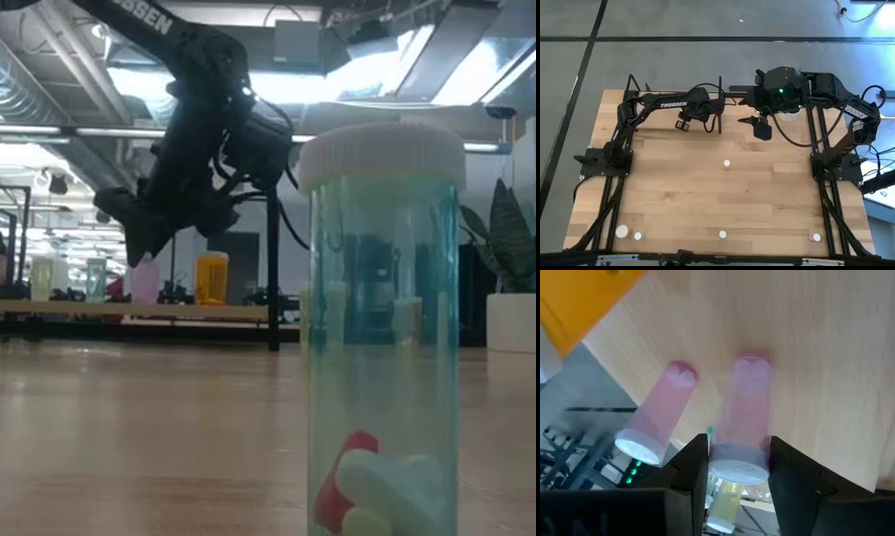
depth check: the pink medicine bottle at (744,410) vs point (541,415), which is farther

point (541,415)

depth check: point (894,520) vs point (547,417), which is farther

point (547,417)

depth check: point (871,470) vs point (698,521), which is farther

point (871,470)

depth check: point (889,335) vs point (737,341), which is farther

point (737,341)

